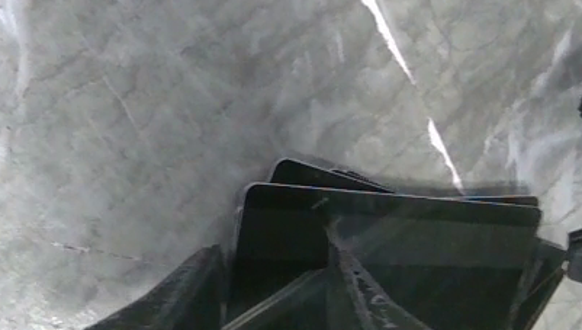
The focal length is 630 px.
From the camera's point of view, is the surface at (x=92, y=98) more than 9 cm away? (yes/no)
yes
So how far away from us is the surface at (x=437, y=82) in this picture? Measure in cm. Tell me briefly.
The surface at (x=437, y=82) appears at a camera distance of 15.6 cm.
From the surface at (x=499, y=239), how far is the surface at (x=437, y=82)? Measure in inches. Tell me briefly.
The surface at (x=499, y=239) and the surface at (x=437, y=82) are 1.9 in apart.
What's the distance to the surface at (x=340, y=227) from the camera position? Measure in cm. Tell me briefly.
In camera coordinates, the surface at (x=340, y=227) has a depth of 15.5 cm.
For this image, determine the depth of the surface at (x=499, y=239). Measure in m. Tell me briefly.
Along the camera's viewing axis, the surface at (x=499, y=239) is 0.171 m out.
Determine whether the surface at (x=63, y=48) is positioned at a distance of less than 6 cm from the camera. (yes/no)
no
